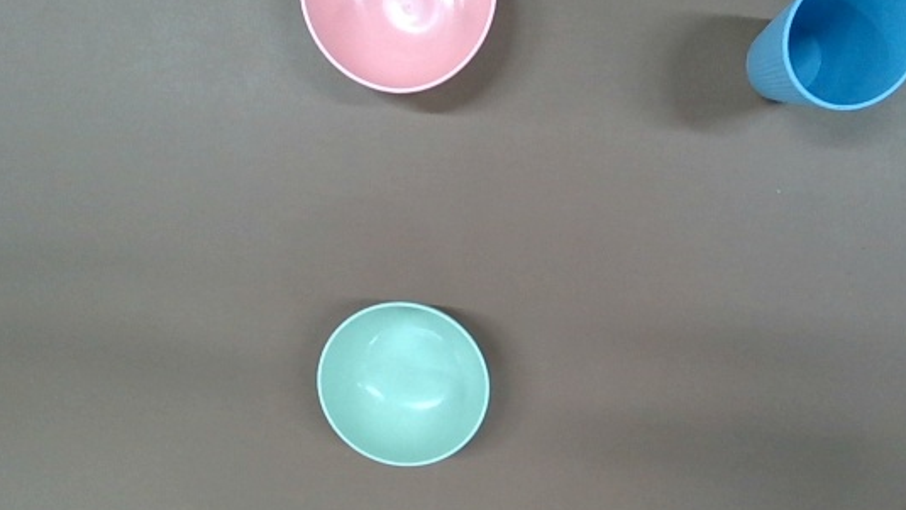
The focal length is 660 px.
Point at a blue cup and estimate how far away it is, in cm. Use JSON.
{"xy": [844, 44], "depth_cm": 46.0}
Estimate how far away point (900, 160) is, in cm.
50.7
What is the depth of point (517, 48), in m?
0.50
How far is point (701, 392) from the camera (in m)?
0.56
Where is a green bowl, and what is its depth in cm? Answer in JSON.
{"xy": [403, 375], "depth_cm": 56.8}
